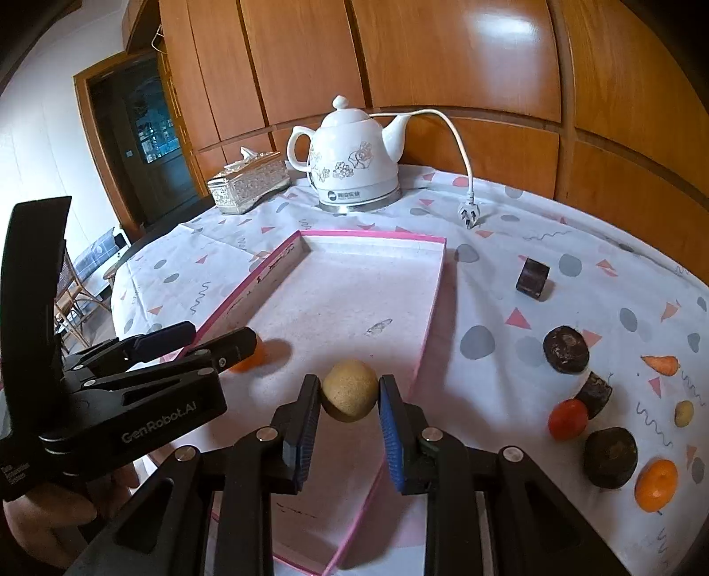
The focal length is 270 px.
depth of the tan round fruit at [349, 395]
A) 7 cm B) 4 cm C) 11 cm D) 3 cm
C

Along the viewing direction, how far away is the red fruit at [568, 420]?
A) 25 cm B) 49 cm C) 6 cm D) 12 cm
D

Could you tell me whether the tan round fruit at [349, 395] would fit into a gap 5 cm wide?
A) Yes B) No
A

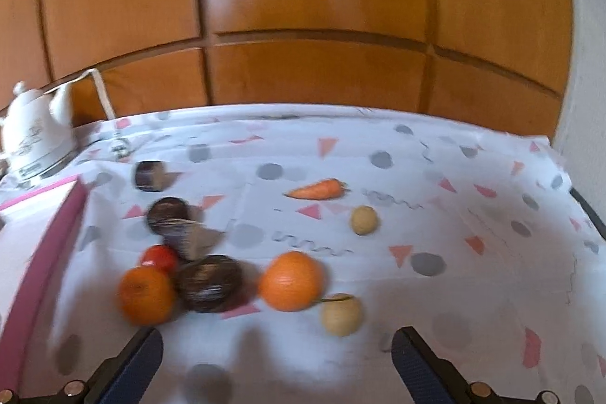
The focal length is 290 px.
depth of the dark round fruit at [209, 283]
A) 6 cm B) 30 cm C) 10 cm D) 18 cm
D

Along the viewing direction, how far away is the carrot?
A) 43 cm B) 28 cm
B

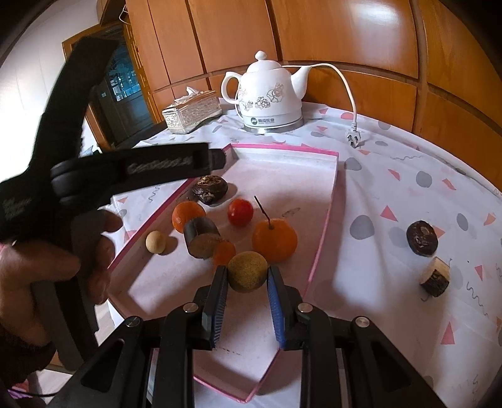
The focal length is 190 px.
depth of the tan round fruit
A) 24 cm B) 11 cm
B

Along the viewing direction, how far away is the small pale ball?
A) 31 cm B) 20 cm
B

